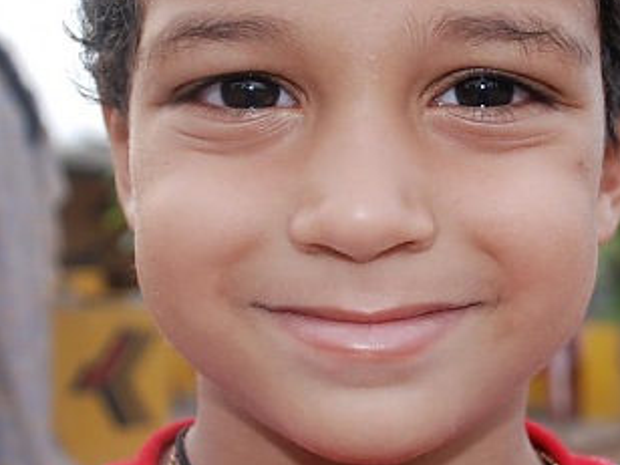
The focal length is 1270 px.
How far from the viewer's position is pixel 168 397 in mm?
6250

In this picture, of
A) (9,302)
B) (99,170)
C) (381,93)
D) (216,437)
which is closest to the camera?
(381,93)

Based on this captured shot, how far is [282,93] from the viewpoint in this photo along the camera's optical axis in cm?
113

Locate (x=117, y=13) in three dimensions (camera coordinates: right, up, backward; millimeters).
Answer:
(-200, 230, -1338)

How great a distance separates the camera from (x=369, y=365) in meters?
1.08

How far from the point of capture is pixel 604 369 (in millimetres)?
13569

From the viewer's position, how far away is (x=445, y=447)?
4.10 feet

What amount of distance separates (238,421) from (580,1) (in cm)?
53

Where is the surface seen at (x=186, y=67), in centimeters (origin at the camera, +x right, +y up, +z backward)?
(-11, 15, -115)

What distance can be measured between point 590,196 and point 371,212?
10.6 inches

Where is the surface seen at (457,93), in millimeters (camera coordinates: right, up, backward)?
(134, 126, -1139)

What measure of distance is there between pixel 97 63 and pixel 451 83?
511mm

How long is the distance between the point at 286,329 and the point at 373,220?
0.14 metres

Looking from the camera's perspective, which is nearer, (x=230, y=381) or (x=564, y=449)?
(x=230, y=381)

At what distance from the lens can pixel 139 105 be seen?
4.01 ft

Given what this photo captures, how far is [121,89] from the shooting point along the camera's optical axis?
140 cm

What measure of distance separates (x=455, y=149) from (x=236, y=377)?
11.0 inches

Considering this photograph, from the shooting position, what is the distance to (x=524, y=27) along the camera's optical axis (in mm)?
1122

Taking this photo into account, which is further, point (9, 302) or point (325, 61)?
point (9, 302)

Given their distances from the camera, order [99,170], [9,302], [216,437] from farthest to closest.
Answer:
1. [99,170]
2. [9,302]
3. [216,437]

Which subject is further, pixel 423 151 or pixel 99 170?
pixel 99 170

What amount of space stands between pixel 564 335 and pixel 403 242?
0.74 feet

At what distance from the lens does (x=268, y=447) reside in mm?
1257
